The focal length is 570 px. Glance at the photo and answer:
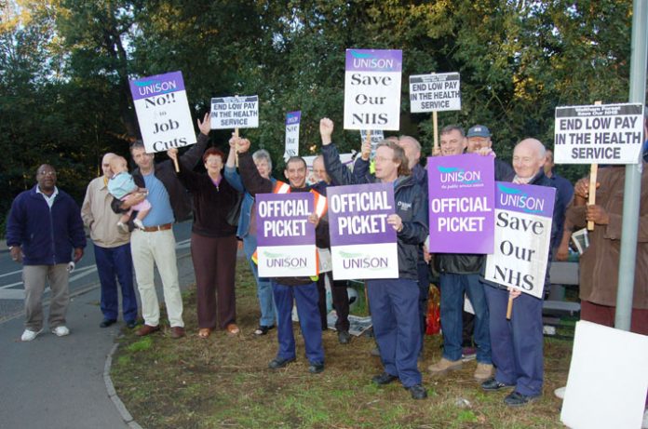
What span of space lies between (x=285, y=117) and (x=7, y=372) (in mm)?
6932

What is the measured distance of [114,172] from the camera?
23.3ft

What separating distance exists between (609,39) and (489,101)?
229 cm

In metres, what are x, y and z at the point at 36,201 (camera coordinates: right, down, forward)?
(-3.64, -0.17, 7.19)

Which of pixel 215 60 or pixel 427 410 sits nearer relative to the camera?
pixel 427 410

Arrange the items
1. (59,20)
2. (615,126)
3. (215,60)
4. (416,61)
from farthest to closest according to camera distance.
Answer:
(59,20) > (215,60) > (416,61) > (615,126)

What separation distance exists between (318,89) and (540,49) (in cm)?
408

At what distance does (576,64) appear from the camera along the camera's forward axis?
26.7ft

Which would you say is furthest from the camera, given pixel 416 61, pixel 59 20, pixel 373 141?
pixel 59 20

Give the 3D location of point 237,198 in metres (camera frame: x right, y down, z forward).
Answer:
(-1.06, -0.19, 6.97)

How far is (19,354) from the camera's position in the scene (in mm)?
6609

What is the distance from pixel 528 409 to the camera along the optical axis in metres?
4.61

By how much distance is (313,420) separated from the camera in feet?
15.1

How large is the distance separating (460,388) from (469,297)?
0.85 m

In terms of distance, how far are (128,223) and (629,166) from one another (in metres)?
5.38

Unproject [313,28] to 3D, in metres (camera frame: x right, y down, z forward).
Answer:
(-0.21, -3.66, 11.15)

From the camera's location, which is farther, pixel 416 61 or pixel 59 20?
pixel 59 20

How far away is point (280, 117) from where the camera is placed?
1136cm

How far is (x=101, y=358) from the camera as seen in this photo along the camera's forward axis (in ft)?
21.1

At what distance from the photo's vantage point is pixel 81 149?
28.7 meters

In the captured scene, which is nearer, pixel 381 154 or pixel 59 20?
pixel 381 154

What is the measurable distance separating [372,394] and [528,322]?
4.94 feet

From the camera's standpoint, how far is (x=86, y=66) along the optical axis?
26.7 m
